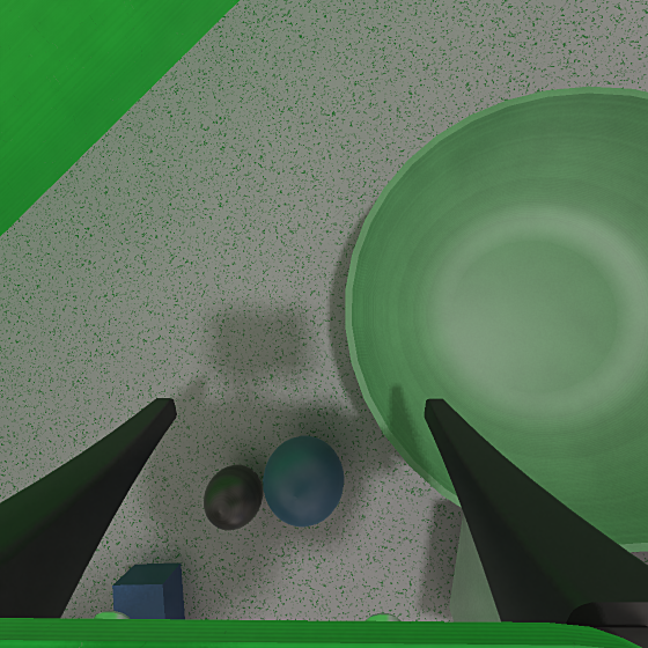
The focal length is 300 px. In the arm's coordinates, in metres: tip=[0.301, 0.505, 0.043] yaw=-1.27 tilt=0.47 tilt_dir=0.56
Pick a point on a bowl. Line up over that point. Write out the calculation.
Bowl: pixel (518, 299)
Where the gripper would land: (322, 385)
Error right in the picture ≈ 0.104 m
Error up in the picture ≈ 0.047 m
Picture right, in the arm's axes = (cos(yaw), sin(yaw)) = (cos(-1.27), sin(-1.27)) = (0.296, -0.955)
Picture up, in the arm's axes = (-sin(yaw), cos(yaw)) = (0.955, 0.296)
Move = error right × picture right + error up × picture up = 0.104 × (0.296, -0.955) + 0.047 × (0.955, 0.296) = (0.076, -0.085) m
Goal = tip + move = (0.301, 0.505) + (0.076, -0.085) = (0.377, 0.420) m
Length of the move = √(0.076² + (-0.085)²) = 0.114 m
Already lined up (within 0.02 m)? 0.114 ≥ 0.02, so no
